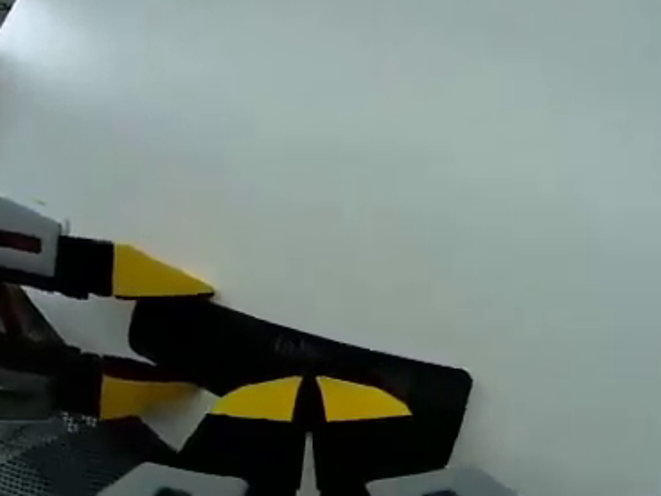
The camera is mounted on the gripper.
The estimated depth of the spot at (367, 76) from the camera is 15.1 cm.
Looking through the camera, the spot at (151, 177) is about 18.8 cm away.
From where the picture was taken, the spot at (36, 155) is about 25.0 cm away.
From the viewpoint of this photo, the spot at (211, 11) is 19.2 cm away.
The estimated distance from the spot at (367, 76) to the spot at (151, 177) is 12.6 cm.
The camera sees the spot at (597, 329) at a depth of 11.0 cm.
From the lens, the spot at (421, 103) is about 14.2 cm away.
